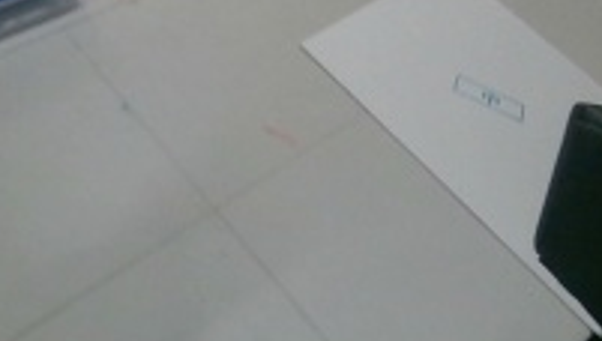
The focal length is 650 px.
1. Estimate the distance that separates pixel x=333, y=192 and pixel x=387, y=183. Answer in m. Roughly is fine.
0.02 m.
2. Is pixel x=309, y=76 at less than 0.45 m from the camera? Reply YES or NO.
YES.
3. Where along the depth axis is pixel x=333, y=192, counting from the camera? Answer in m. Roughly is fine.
0.24 m.
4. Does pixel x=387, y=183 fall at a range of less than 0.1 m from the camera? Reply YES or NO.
NO.
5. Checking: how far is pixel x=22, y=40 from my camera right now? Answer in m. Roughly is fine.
0.23 m.
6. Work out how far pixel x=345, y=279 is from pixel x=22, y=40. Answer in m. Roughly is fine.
0.14 m.
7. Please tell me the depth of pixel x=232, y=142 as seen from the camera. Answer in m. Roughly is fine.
0.23 m.
